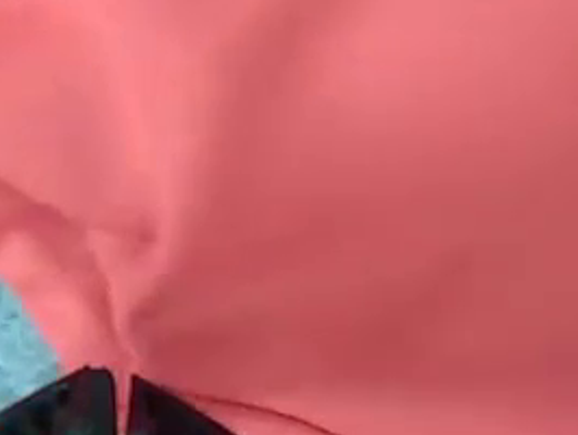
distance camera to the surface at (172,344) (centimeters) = 13
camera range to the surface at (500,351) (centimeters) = 14
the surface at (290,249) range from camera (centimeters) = 13
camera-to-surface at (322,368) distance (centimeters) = 14
